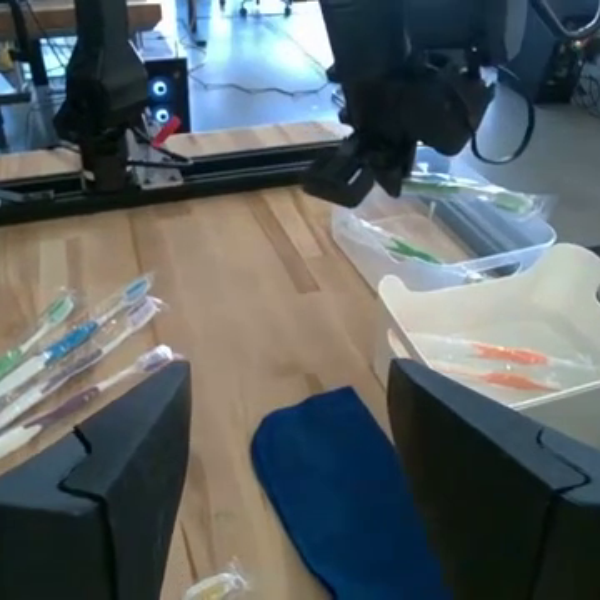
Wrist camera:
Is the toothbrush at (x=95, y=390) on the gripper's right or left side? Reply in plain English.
Measured against the claw, the toothbrush at (x=95, y=390) lies left.
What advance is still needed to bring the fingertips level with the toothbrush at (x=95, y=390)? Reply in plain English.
The forward offset of the toothbrush at (x=95, y=390) from the gripper's fingertips along the tool axis is 27.6 cm.
